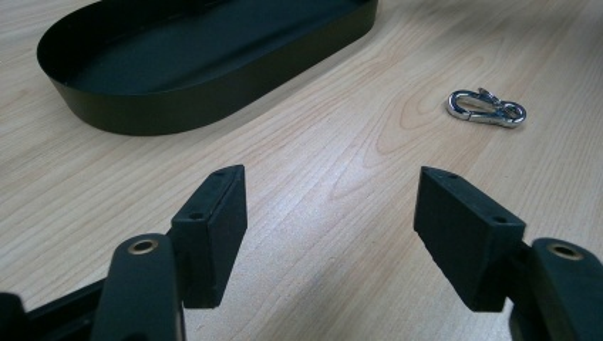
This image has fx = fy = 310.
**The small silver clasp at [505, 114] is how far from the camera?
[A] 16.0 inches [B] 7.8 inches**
B

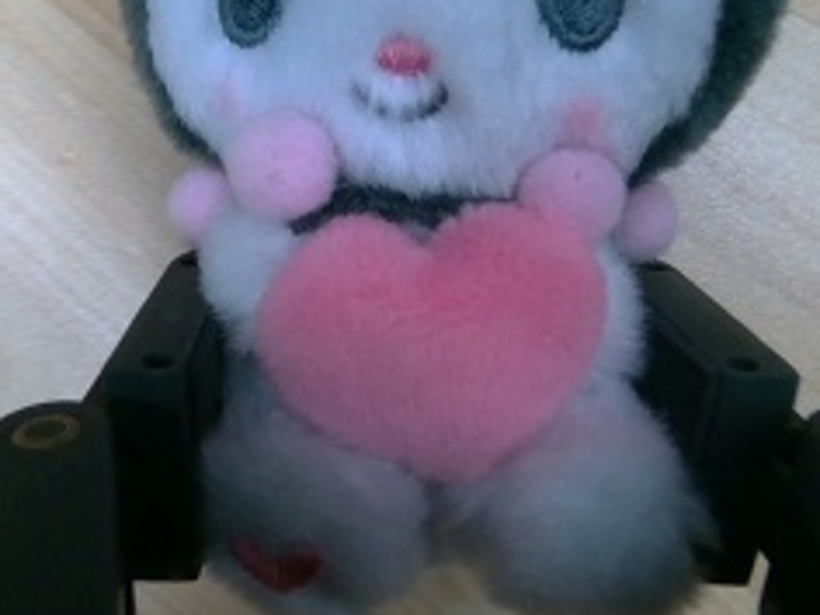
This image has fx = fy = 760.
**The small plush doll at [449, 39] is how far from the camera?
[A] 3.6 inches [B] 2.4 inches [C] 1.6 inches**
B

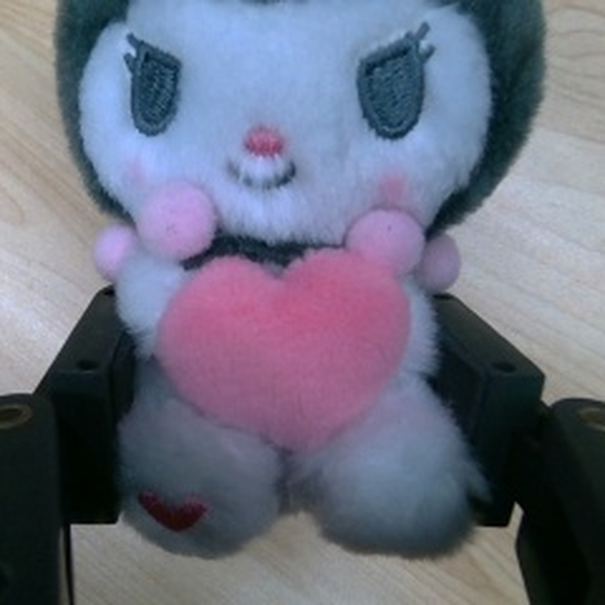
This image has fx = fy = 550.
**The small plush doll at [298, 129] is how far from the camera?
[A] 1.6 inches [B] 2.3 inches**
B

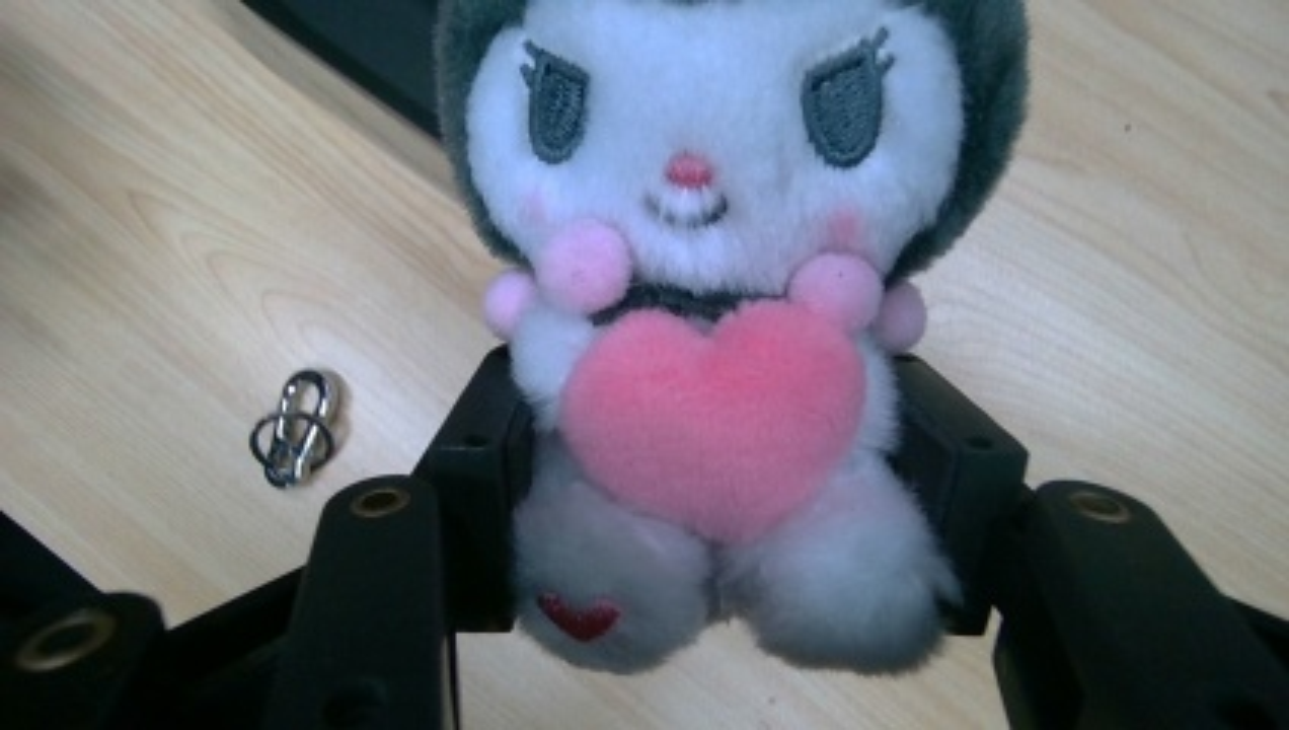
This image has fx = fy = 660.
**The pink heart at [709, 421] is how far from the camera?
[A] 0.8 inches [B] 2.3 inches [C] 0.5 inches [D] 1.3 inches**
B

